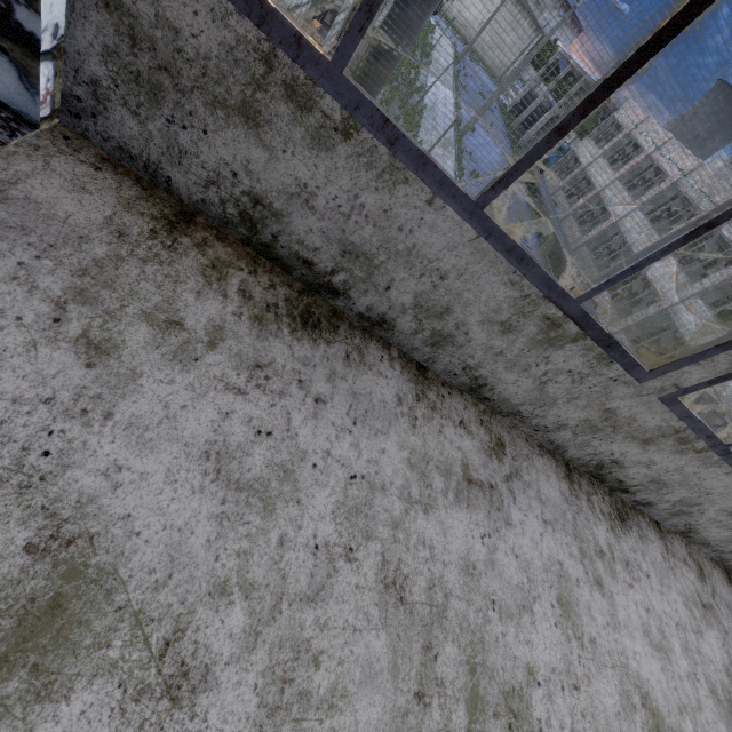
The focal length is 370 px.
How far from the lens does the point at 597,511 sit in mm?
2807

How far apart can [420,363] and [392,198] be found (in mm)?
1033

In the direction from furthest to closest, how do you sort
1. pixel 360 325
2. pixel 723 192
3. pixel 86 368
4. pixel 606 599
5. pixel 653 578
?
pixel 723 192, pixel 653 578, pixel 606 599, pixel 360 325, pixel 86 368

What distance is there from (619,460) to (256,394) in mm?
2759

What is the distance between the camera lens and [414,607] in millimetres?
1473

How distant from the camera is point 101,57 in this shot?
4.28 ft

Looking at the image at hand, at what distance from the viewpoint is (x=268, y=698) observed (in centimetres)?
105

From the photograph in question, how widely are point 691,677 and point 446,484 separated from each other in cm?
247

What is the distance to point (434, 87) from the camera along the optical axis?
93.4 feet

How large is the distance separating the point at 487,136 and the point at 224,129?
38.8 metres

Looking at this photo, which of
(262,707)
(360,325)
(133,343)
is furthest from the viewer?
(360,325)

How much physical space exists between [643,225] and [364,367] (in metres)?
28.7

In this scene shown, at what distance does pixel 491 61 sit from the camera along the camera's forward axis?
58.1m

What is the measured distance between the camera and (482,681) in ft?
4.95

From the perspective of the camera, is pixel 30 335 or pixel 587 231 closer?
pixel 30 335

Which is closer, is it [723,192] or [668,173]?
[723,192]

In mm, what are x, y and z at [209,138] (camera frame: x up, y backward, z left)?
(905, -1459, 622)

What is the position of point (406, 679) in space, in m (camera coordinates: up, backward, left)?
(-1.13, -1.32, -0.15)

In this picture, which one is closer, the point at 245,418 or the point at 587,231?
the point at 245,418

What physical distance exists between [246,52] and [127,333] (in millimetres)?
1037

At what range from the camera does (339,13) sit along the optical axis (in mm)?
6492

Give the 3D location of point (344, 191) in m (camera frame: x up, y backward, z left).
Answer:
(0.73, -1.54, 0.09)

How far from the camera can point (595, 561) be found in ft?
8.09
